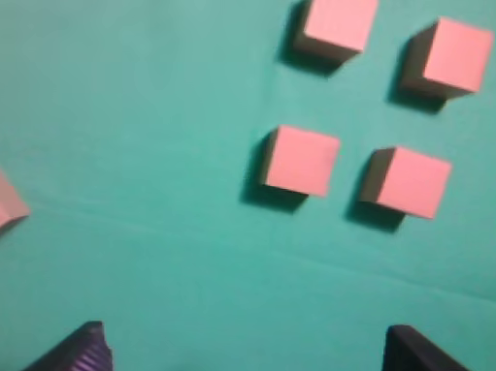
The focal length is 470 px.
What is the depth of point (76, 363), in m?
0.10
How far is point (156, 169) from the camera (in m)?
0.26
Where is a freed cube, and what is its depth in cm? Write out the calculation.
Pixel: (447, 57)
Endpoints: (410, 48), (485, 70)
Size in the image = √((485 − 410)² + (70 − 48)²) = 78 px
Actual size ≈ 3.9 cm
Distance = focal length × actual size / size in the image = 470 × 3.9 / 78 = 23.5 cm
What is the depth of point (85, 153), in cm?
25.1
